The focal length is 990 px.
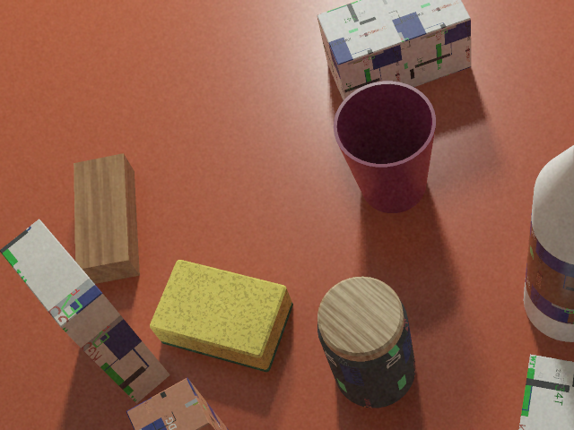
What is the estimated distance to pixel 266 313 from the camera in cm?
84.4

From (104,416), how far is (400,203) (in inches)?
12.69

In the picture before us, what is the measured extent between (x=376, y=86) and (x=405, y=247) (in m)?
0.149

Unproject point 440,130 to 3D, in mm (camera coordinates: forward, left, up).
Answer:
(946, -147, 81)

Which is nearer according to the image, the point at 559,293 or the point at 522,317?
the point at 559,293

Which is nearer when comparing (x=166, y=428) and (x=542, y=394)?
(x=166, y=428)

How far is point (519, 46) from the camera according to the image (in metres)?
0.977

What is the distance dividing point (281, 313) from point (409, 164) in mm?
170

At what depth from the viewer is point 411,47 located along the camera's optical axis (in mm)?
920

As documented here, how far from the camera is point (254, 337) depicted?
2.741 ft

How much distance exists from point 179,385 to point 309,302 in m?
0.235

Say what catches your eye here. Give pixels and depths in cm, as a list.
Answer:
- block [106,219]: 92.3 cm
- jar [367,341]: 72.5 cm
- sponge [222,314]: 85.0 cm

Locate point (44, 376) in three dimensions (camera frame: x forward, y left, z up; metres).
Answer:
(0.895, 0.219, -0.146)

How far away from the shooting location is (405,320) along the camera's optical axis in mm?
747

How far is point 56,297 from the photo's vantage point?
722 mm

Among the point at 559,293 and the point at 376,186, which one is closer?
the point at 559,293

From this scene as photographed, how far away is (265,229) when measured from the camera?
928mm

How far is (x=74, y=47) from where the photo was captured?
1.074m
